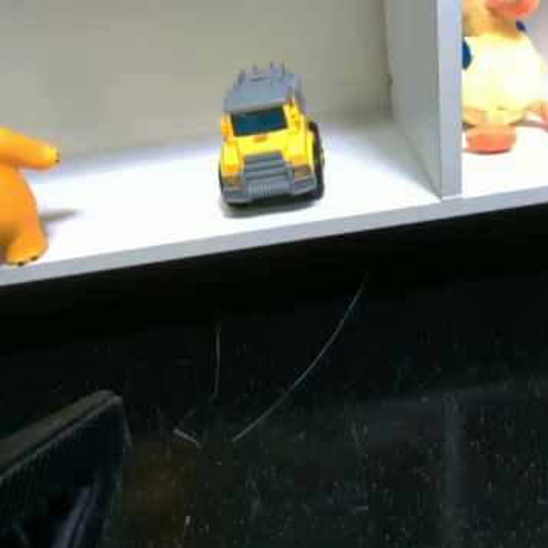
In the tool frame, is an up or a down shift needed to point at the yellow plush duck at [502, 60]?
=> up
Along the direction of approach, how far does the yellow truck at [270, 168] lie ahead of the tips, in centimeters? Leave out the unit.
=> 21.5
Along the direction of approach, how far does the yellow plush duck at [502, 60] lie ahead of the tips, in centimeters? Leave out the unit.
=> 30.7
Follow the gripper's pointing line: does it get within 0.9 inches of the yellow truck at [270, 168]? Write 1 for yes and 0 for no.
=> 0
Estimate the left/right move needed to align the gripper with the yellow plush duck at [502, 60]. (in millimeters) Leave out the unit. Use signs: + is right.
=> 97
